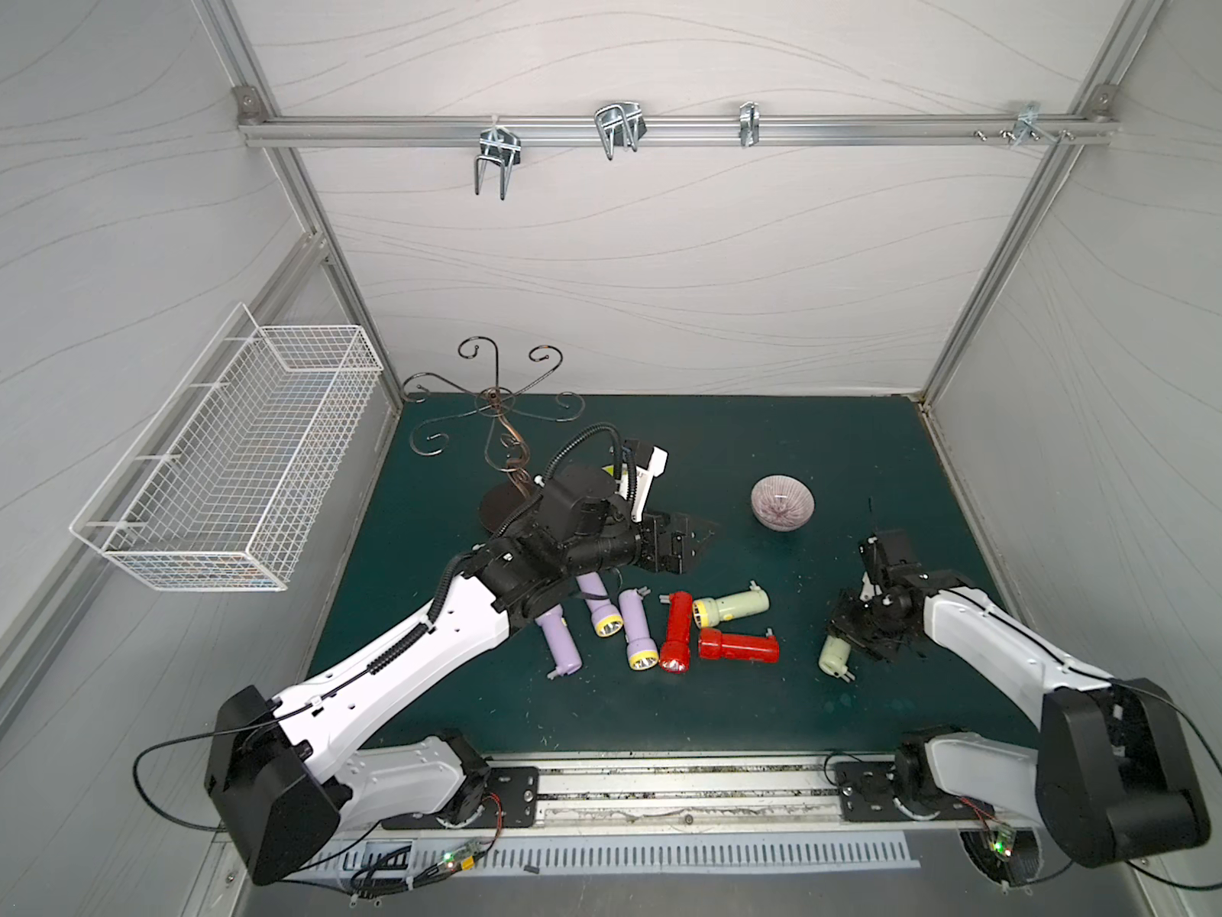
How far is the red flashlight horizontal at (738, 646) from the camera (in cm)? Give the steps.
True size ≈ 12.3 cm
Edge pixels: (700, 641), (776, 652)
Apparent size = sqrt((776 - 700)^2 + (652 - 641)^2) = 77 px
Focal length ≈ 560 px
Depth = focal length * true size / apparent size = 560 * 12.3 / 77 = 89.5 cm
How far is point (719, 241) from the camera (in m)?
0.987
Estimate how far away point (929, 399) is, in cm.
125.2
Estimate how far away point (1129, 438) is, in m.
0.759
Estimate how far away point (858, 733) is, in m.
0.812
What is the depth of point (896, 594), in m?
0.654
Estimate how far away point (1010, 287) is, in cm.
102.3
